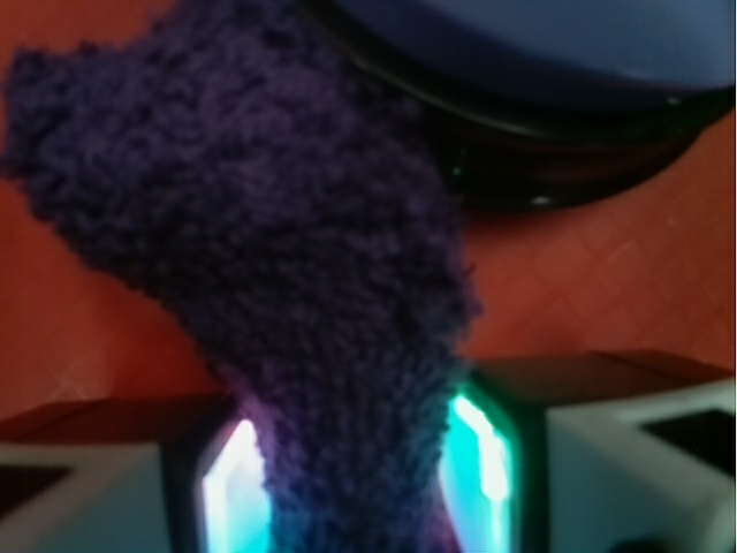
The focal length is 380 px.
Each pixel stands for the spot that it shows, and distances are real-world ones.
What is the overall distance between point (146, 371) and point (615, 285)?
0.319 feet

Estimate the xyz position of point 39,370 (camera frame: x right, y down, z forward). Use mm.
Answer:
(-64, 18, 73)

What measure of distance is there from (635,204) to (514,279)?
1.21 inches

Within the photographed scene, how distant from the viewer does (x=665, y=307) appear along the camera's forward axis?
0.077 m

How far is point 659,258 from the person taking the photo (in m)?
0.076

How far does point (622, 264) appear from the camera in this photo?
7.6 centimetres

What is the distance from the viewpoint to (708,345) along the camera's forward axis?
78 mm

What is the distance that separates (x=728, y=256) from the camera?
0.077 m

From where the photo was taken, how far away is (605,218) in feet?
0.247

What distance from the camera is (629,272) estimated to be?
0.076 meters

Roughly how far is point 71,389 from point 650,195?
12.6cm

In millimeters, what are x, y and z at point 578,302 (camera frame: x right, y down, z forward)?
(47, 4, 76)

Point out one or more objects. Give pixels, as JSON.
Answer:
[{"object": "rag", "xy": [264, 264]}]

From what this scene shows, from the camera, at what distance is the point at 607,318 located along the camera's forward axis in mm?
77

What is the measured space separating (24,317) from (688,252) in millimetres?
141
